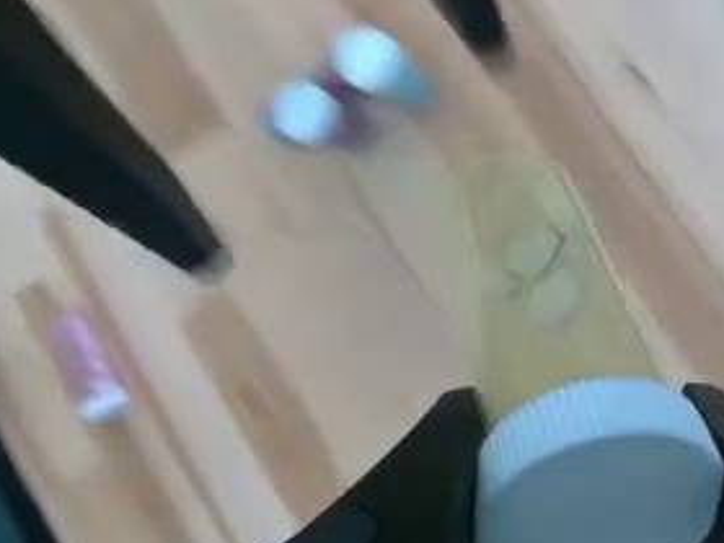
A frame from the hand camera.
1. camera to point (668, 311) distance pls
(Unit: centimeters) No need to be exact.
38 centimeters.
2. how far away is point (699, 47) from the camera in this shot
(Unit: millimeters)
374 millimeters.
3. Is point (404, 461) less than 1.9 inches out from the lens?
No.
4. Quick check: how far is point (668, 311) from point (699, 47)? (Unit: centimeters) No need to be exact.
12 centimeters.
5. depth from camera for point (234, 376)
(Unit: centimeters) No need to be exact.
48 centimeters.
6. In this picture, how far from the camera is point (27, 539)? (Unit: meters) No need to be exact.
0.53 meters.
